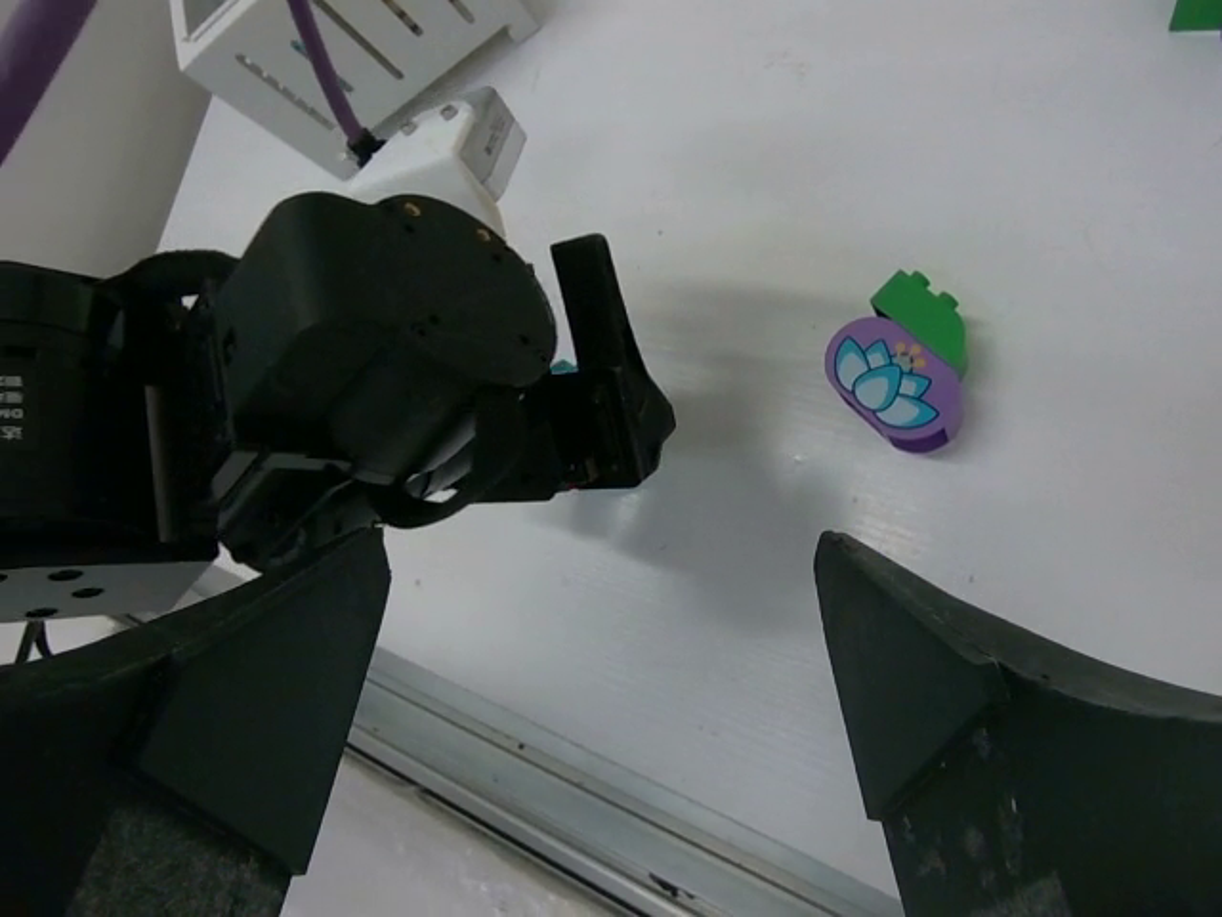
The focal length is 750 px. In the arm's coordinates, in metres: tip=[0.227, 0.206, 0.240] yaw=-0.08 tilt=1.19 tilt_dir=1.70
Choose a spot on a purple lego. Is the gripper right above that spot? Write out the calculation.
Purple lego: pixel (894, 388)
Going straight down, the gripper lands at: (850, 609)
Offset right in the image ~ 0.033 m
Offset up in the image ~ 0.089 m
Image right, in the arm's axes = (cos(yaw), sin(yaw)) = (cos(-0.08), sin(-0.08)) = (0.997, -0.080)
Image up, in the arm's axes = (-sin(yaw), cos(yaw)) = (0.080, 0.997)
Move = offset right * image right + offset up * image up = 0.033 * (0.997, -0.080) + 0.089 * (0.080, 0.997) = (0.040, 0.086) m
Goal = tip + move = (0.227, 0.206) + (0.040, 0.086) = (0.267, 0.292) m
Length of the move = sqrt(0.040**2 + 0.086**2) = 0.095 m
Lined up (within 0.02 m)? 0.095 >= 0.02, so no
